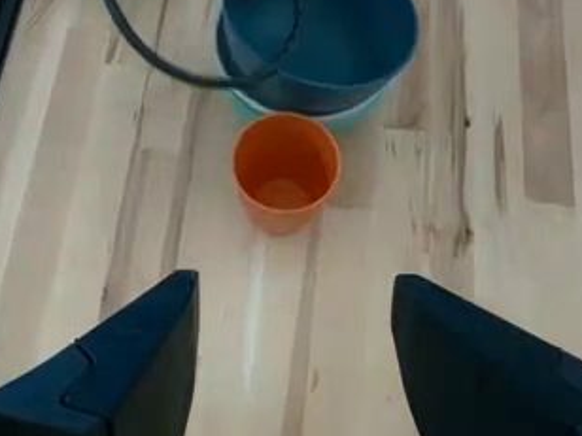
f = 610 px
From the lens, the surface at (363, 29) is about 49 cm away.
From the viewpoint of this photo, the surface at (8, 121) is 55 cm away.
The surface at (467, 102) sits 58 cm from the camera.
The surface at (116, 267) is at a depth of 51 cm.
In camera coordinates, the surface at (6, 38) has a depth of 57 cm.
